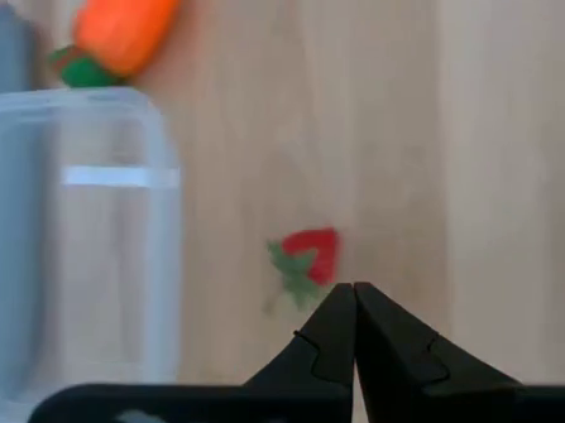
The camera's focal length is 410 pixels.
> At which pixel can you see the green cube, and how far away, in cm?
not visible
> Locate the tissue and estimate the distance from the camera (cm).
not in the image
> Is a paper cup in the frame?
no
